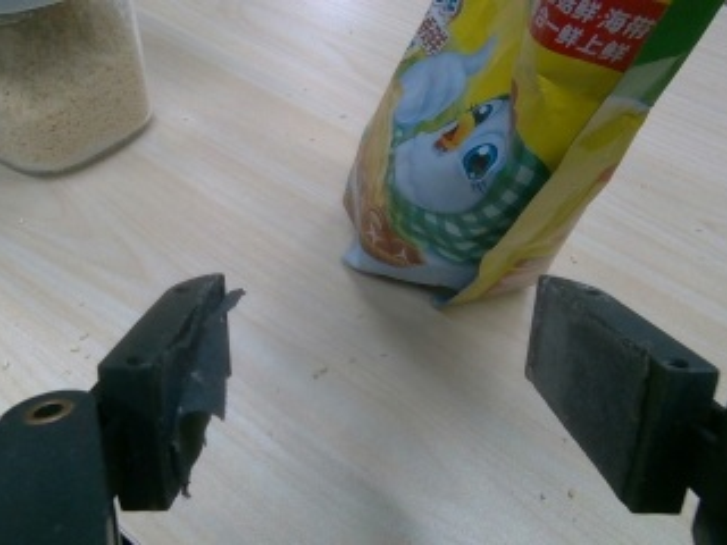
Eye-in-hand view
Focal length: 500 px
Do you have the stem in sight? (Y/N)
N

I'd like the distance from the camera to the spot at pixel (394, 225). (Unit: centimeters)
16.0 cm

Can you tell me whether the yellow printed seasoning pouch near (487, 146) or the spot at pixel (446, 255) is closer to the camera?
the yellow printed seasoning pouch near (487, 146)

